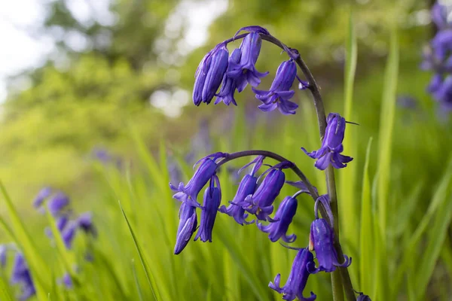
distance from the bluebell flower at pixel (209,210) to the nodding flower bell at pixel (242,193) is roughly 0.011 meters
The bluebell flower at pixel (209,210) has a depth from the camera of 0.163 meters.
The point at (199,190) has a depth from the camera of 0.162 meters.
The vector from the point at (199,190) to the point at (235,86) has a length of 0.034 meters.
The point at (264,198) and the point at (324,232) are 0.021 meters apart.
